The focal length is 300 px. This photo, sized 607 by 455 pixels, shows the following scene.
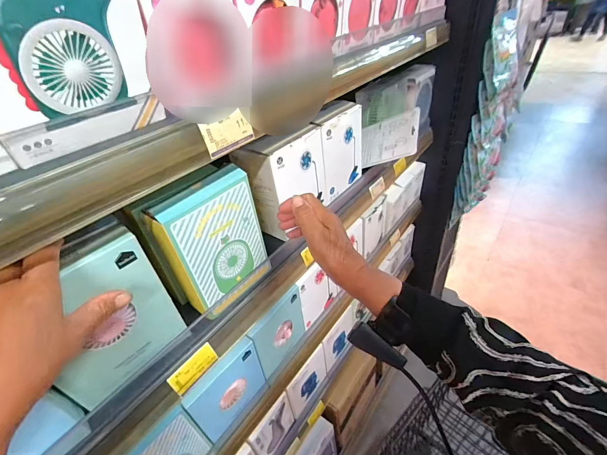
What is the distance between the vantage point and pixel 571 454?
230 millimetres

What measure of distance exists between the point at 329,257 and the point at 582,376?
0.890ft

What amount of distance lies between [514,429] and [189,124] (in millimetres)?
440

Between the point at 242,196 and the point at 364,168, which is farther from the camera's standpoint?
the point at 364,168

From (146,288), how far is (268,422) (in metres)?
0.503

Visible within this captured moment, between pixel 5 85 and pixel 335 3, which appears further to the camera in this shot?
pixel 335 3

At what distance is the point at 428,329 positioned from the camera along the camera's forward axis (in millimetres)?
343

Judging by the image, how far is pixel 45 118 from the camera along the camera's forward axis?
0.738ft

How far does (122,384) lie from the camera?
14.05 inches

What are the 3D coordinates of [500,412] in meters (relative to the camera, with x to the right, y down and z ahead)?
(0.193, 0.181, 0.295)

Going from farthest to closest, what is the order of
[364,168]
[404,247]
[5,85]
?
[404,247]
[364,168]
[5,85]

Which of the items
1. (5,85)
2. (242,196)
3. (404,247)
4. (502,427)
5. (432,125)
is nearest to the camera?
(5,85)

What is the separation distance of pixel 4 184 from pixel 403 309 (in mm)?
379

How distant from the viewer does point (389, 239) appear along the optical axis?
0.961m

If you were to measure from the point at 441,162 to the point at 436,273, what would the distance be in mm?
523

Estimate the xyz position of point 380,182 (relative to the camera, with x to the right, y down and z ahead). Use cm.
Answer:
(18.9, -11.0, 73.3)

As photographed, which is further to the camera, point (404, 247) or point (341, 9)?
point (404, 247)

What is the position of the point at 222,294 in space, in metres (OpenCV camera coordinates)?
(-0.117, 0.096, 0.434)

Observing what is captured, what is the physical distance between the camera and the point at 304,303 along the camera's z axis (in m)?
0.654

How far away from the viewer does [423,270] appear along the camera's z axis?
1271 millimetres

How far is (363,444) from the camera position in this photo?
46.74 inches

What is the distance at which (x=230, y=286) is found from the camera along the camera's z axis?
0.442 m

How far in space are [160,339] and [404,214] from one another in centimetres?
83.5
